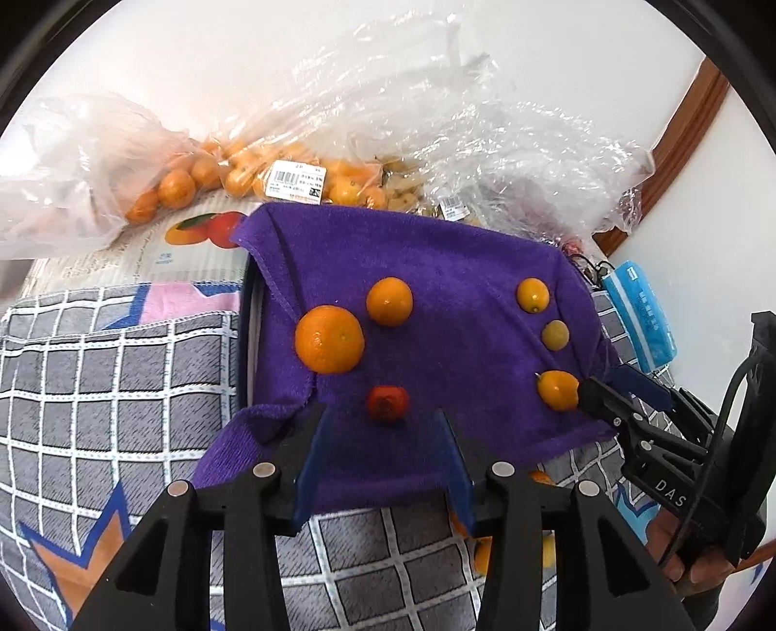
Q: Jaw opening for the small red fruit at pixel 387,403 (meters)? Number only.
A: 0.024
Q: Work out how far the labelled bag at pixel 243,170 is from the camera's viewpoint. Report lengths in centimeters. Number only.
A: 23.4
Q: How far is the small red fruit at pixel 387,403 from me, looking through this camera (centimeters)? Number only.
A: 16.5
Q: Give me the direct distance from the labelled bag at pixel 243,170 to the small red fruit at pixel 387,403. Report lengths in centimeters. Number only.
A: 25.1
